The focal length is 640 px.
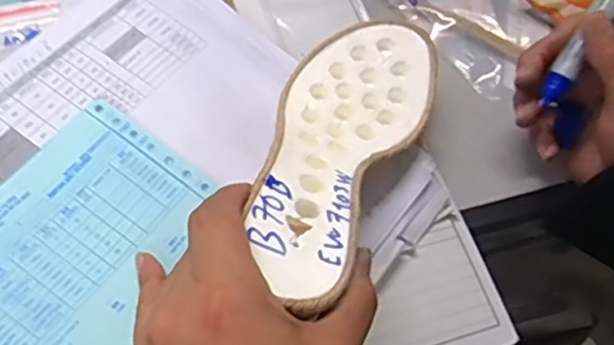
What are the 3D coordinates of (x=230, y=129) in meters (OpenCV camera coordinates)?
(-0.045, -0.025, 0.374)

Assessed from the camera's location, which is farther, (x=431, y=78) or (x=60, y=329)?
(x=431, y=78)

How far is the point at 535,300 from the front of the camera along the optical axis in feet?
2.48

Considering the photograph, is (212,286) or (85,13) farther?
(85,13)

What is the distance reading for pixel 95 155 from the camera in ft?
1.15

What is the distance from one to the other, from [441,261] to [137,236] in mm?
177

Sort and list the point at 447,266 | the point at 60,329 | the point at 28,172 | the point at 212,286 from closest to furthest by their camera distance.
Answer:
the point at 212,286 → the point at 60,329 → the point at 28,172 → the point at 447,266

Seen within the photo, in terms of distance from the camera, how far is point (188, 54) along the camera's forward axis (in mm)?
397

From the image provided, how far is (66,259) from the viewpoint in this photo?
1.058 feet

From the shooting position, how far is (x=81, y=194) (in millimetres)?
340

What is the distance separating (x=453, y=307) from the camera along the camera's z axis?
14.59 inches

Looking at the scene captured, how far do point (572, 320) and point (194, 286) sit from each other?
63.2 cm

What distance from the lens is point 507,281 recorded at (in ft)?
2.50

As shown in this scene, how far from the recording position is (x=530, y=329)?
2.539 feet

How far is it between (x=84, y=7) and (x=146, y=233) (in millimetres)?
157

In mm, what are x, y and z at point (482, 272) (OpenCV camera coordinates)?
(105, 59, 381)

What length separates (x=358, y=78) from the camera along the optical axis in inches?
15.60

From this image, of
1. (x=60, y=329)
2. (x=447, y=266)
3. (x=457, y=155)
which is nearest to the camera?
(x=60, y=329)

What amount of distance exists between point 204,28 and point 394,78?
125 mm

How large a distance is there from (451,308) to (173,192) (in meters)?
0.17

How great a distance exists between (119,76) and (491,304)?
0.842 feet

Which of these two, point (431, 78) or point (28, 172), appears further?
point (431, 78)

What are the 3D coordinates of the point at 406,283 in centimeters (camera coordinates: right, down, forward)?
(5.8, 6.5, 37.1)
